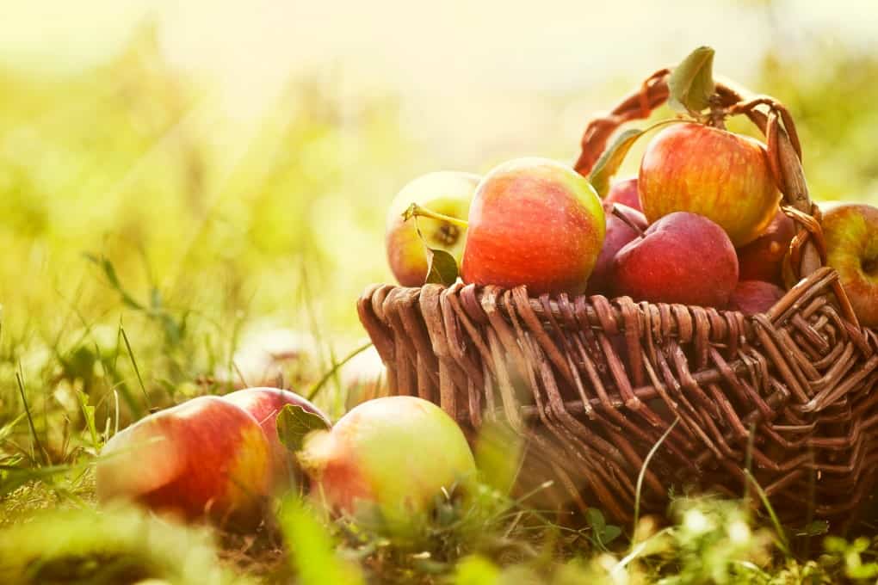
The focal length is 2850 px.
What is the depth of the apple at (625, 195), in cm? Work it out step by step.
Edges: (606, 199), (639, 199)
Actual size ≈ 1.8 cm
Size in the image = 639 − 606 = 33 px
Depth = focal length × actual size ÷ size in the image = 2850 × 1.8 ÷ 33 = 155.5 cm
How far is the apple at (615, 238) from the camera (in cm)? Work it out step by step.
Edges: (628, 206), (607, 294)
Actual size ≈ 4.7 cm
Size in the image = √((628 − 607)² + (294 − 206)²) = 90 px
Depth = focal length × actual size ÷ size in the image = 2850 × 4.7 ÷ 90 = 148.8 cm
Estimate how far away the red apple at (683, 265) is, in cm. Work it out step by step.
Edges: (614, 259), (738, 260)
Actual size ≈ 6.1 cm
Size in the image = √((738 − 614)² + (260 − 259)²) = 124 px
Depth = focal length × actual size ÷ size in the image = 2850 × 6.1 ÷ 124 = 140.2 cm
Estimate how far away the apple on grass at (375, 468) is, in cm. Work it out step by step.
Edges: (297, 457), (474, 458)
Actual size ≈ 8.3 cm
Size in the image = √((474 − 297)² + (458 − 457)²) = 177 px
Depth = focal length × actual size ÷ size in the image = 2850 × 8.3 ÷ 177 = 133.6 cm
